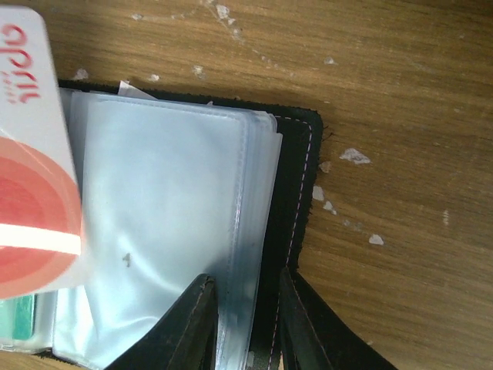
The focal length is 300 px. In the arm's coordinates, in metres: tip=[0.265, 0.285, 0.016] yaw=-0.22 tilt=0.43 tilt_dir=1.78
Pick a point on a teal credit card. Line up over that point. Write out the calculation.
Teal credit card: at (16, 310)
Spot straight below the gripper: (249, 289)
Error right in the picture ≈ -0.084 m
Error up in the picture ≈ -0.011 m
Picture right, in the arm's axes = (cos(yaw), sin(yaw)) = (cos(-0.22), sin(-0.22)) = (0.976, -0.218)
Picture up, in the arm's axes = (-sin(yaw), cos(yaw)) = (0.218, 0.976)
Move = error right × picture right + error up × picture up = -0.084 × (0.976, -0.218) + (-0.011) × (0.218, 0.976) = (-0.084, 0.008) m
Target = tip + move = (0.265, 0.285) + (-0.084, 0.008) = (0.181, 0.293) m
Distance to move = √((-0.084)² + 0.008²) = 0.084 m
Lined up before moving (within 0.02 m)? 0.084 ≥ 0.02, so no
